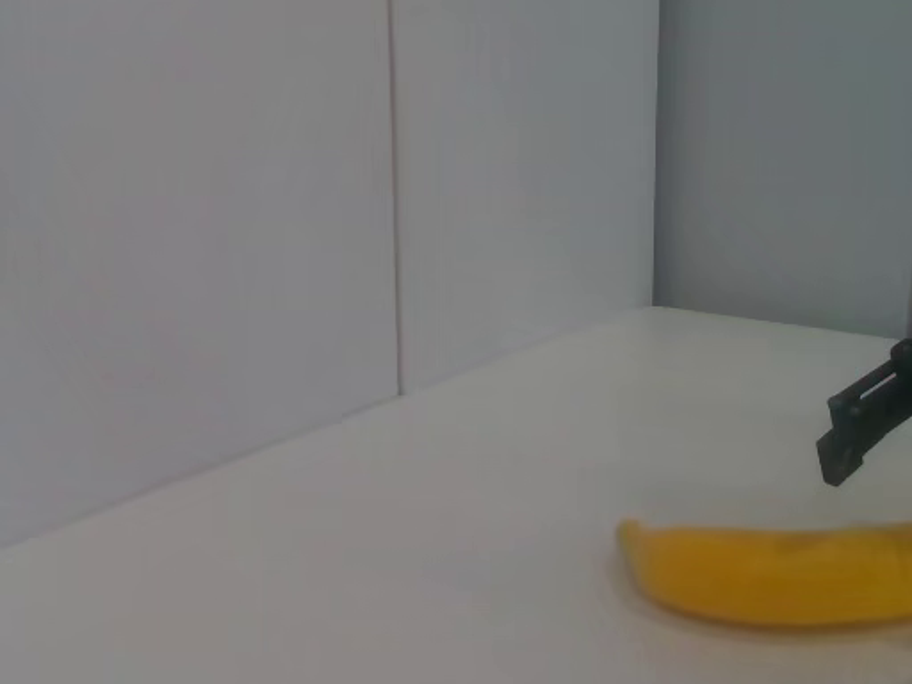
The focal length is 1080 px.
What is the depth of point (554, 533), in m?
0.520
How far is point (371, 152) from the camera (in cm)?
66.2
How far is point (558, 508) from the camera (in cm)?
54.8
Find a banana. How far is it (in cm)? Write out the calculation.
Position in the image: (802, 576)
Edge pixels: (829, 532), (829, 628)
Span in the image = 628 - 532 = 96 px
Actual span ≈ 4.0 cm
Distance = focal length * actual span / span in the image = 1080 * 4.0 / 96 = 45.0 cm
